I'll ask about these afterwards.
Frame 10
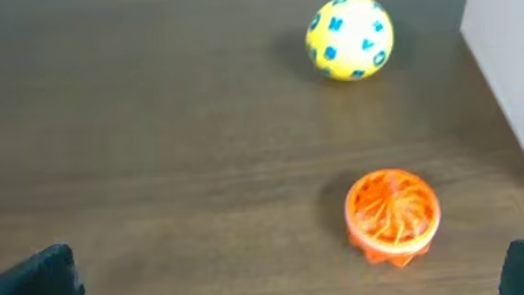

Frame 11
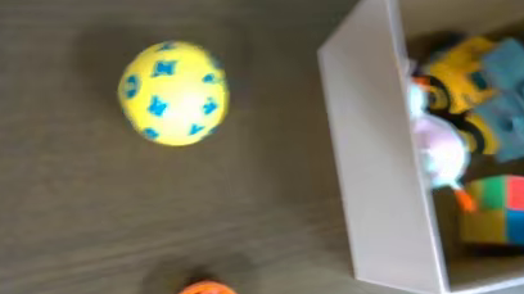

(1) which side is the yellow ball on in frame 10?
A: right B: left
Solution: A
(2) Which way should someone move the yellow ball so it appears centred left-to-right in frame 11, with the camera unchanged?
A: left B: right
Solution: B
